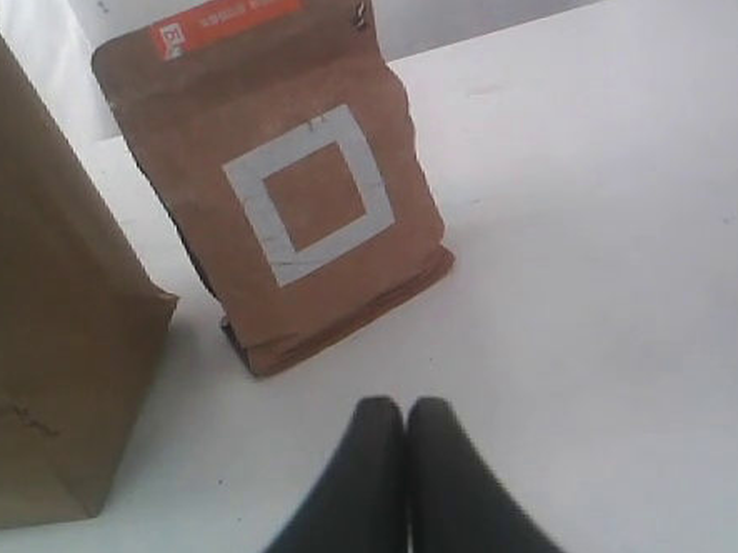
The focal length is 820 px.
the bag @ (259, 102), width
Use cm. 12.6 centimetres
Distance of the bag @ (259, 102) from the lens? Use cm. 37.9 centimetres
In the real world, how long is the bag @ (259, 102)? Use cm. 17.9 centimetres
